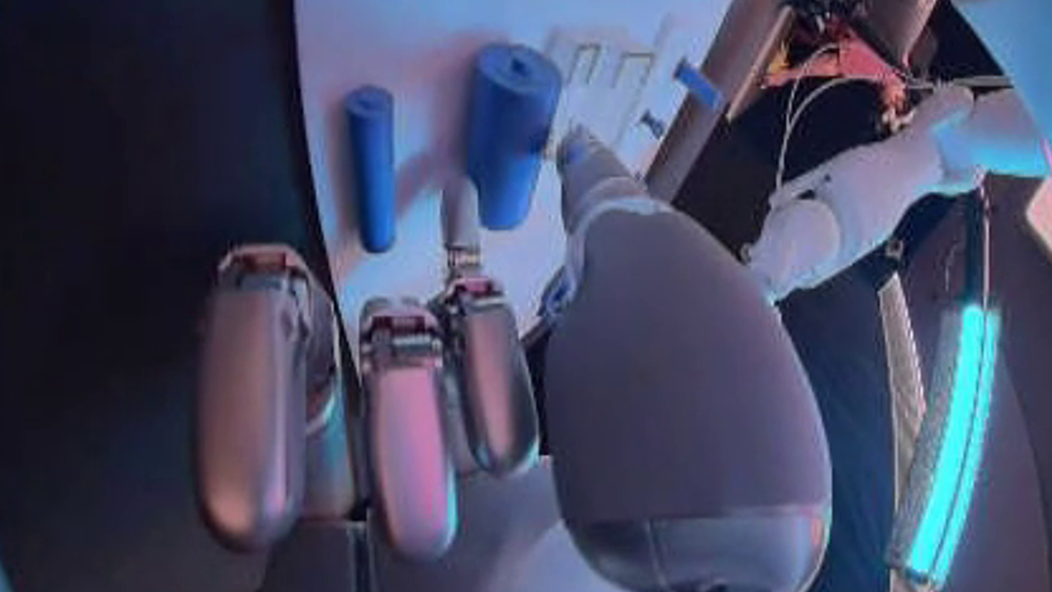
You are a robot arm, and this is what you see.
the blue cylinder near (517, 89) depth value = 11 cm
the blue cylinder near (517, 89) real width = 3 cm
